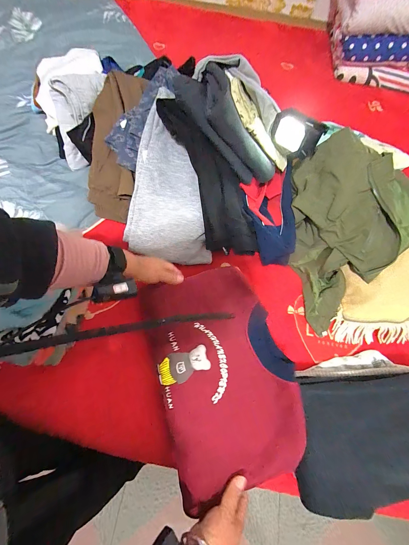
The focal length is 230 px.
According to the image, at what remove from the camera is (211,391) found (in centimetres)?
41.4

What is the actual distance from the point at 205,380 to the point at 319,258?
0.417 meters

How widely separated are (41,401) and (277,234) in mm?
645

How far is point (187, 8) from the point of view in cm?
129.8

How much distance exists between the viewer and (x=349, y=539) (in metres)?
0.888

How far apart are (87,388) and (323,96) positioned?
1.429m

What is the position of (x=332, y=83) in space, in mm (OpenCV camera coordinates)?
(579, -857, 1044)

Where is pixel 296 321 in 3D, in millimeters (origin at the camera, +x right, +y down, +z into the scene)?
(227, 121, 566)

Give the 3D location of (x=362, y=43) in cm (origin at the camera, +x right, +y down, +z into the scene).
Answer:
(63.4, -91.8, 92.6)

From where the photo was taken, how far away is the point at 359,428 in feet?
1.325

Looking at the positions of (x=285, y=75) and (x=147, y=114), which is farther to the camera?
(x=285, y=75)

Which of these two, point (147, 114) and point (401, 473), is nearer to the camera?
point (401, 473)

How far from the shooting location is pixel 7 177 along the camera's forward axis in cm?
60.1

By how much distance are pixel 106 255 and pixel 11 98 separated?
0.876 m

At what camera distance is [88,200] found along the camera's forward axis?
2.040 feet

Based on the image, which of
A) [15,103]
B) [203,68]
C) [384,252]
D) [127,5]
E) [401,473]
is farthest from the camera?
[127,5]

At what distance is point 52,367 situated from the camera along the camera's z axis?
48.3 centimetres

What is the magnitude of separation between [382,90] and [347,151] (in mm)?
834

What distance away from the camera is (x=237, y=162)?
22.01 inches

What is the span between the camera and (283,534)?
2.798ft

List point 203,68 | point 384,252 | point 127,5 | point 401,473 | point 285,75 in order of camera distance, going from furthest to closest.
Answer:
point 127,5 > point 285,75 > point 203,68 > point 384,252 > point 401,473

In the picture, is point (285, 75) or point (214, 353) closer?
point (214, 353)

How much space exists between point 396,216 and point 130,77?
794 millimetres
